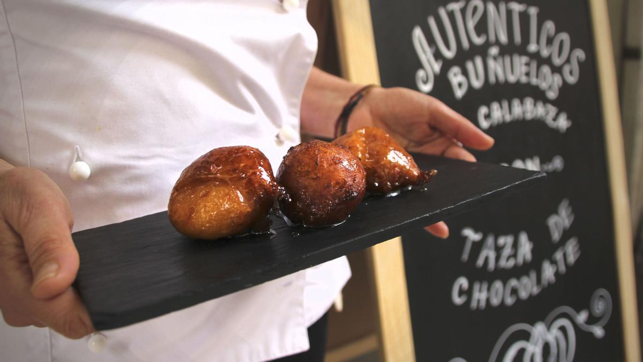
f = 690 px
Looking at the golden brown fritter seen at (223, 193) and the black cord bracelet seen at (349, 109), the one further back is the black cord bracelet.
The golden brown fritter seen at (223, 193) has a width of 2.7 in.
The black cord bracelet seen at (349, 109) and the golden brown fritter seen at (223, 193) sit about 8.9 in from each other.
